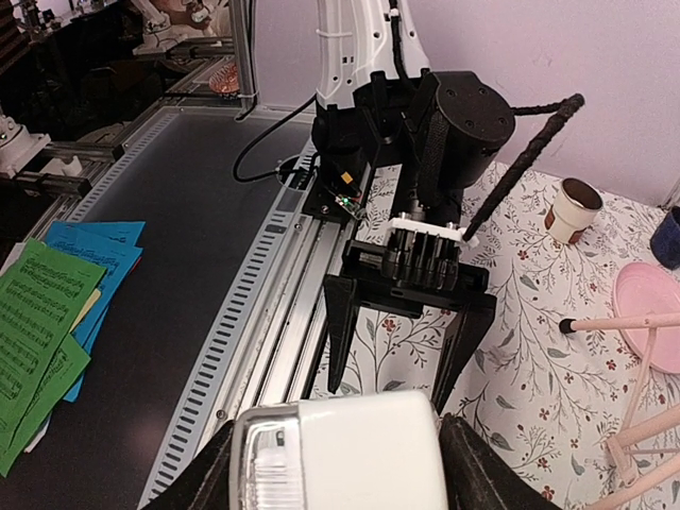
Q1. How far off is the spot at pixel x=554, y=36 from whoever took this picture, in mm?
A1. 487 millimeters

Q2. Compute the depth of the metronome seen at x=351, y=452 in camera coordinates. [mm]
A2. 71 millimeters

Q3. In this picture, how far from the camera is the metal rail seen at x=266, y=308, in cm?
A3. 42.5 centimeters

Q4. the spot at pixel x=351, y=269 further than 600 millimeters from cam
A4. No

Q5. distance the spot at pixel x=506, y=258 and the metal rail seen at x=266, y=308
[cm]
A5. 33.8 centimeters

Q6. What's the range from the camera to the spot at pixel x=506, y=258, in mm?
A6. 485 millimeters

